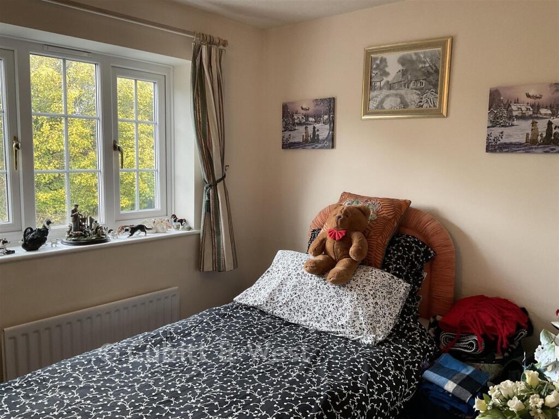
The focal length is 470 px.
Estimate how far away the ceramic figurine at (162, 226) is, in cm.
274.9
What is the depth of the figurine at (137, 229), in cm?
261.6
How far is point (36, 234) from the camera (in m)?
2.200
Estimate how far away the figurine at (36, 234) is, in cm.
224.5
